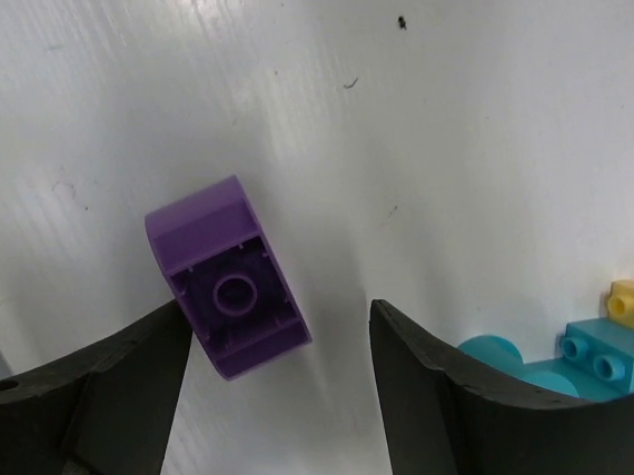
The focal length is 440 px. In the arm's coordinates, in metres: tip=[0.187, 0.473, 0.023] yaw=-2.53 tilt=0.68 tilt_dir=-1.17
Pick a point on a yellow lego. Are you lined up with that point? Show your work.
Yellow lego: at (625, 295)
Spot straight below the gripper: (278, 308)
Error right in the picture ≈ 0.141 m
Error up in the picture ≈ -0.004 m
Picture right, in the arm's axes = (cos(yaw), sin(yaw)) = (cos(-2.53), sin(-2.53)) = (-0.819, -0.574)
Picture up, in the arm's axes = (-sin(yaw), cos(yaw)) = (0.574, -0.819)
Move = error right * picture right + error up * picture up = 0.141 * (-0.819, -0.574) + (-0.004) * (0.574, -0.819) = (-0.118, -0.078) m
New position = tip + move = (0.187, 0.473) + (-0.118, -0.078) = (0.069, 0.395) m
Length of the move = sqrt((-0.118)^2 + (-0.078)^2) = 0.141 m
Lined up (within 0.02 m)? 0.141 >= 0.02, so no
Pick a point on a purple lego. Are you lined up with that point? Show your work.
Purple lego: at (220, 269)
Spot straight below the gripper: (278, 308)
Error right in the picture ≈ -0.018 m
Error up in the picture ≈ 0.018 m
Picture right, in the arm's axes = (cos(yaw), sin(yaw)) = (cos(-2.53), sin(-2.53)) = (-0.819, -0.574)
Picture up, in the arm's axes = (-sin(yaw), cos(yaw)) = (0.574, -0.819)
Move = error right * picture right + error up * picture up = -0.018 * (-0.819, -0.574) + 0.018 * (0.574, -0.819) = (0.025, -0.004) m
New position = tip + move = (0.187, 0.473) + (0.025, -0.004) = (0.212, 0.469) m
Length of the move = sqrt(0.025^2 + (-0.004)^2) = 0.025 m
Lined up (within 0.02 m)? 0.025 >= 0.02, so no
